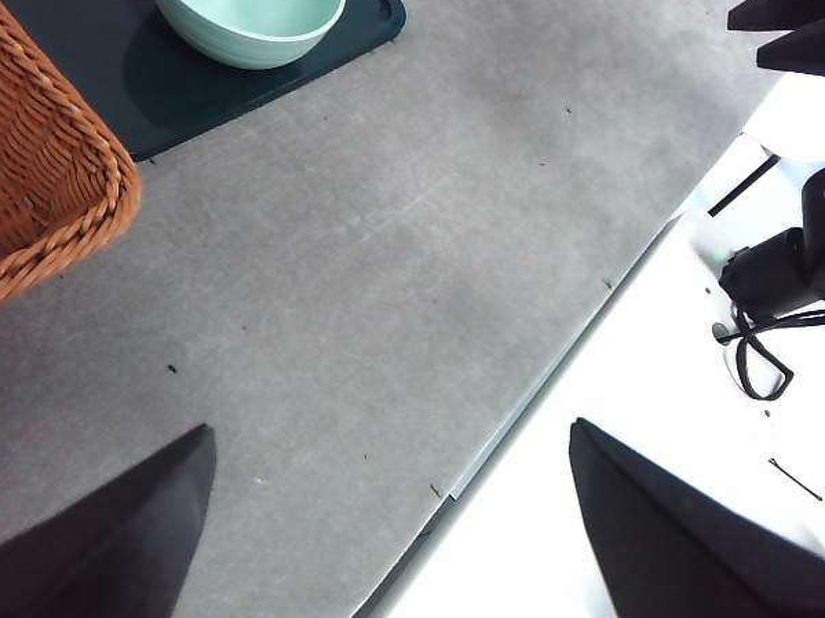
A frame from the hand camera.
Suppose the picture is shown in a mirror. Does the bowl at (254, 13) then appear on the right?
Answer:
yes
Compared with the spot now at the image centre, does the bowl at (254, 13) slip out of the picture earlier or later when the camera turns left?
Answer:
later
If I flick the basket at (43, 190) sideways toward whichever left-or-right border of the image is farthest, does it go left or right?
Answer:
right
